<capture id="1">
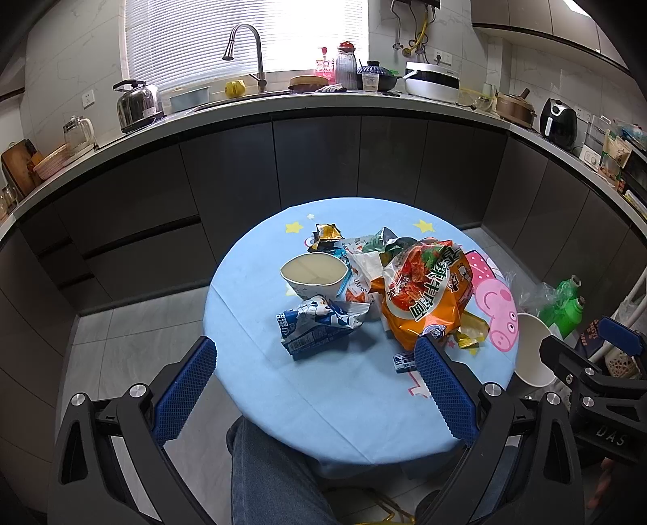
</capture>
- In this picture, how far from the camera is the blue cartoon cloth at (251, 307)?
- 14.9 in.
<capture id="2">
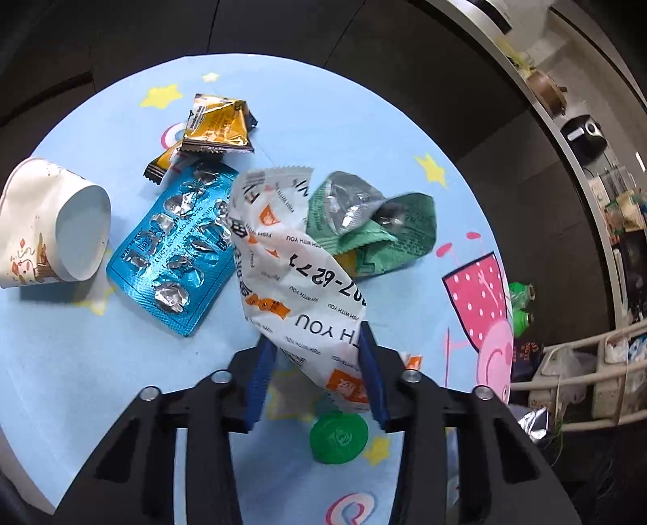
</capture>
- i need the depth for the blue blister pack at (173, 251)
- 4.6 in.
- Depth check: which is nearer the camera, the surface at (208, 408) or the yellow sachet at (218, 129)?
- The surface at (208, 408).
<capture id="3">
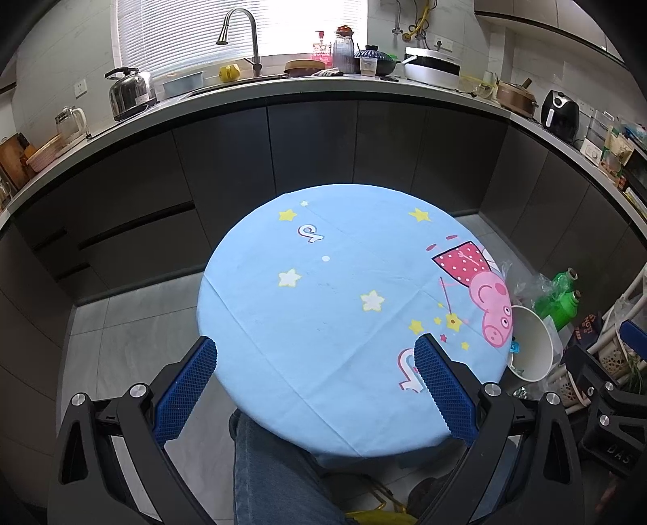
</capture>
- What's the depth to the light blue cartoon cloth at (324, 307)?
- 14.4 in.
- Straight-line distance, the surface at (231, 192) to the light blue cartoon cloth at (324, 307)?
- 29.2 in.
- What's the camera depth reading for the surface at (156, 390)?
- 2.6 in.
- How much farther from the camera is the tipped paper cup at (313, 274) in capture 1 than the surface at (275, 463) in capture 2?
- 8.8 in.
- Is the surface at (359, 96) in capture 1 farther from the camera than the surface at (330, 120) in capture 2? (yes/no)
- Yes.
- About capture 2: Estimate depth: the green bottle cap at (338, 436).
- 4.9 in.
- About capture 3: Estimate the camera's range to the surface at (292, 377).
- 11.6 in.
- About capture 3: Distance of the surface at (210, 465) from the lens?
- 24.0 in.
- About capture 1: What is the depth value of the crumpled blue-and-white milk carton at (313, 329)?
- 12.0 in.
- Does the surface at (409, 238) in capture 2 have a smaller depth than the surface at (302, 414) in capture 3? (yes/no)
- Yes.
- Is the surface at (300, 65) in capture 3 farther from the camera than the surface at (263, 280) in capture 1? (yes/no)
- Yes.
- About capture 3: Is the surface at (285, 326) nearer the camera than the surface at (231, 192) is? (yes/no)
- Yes.
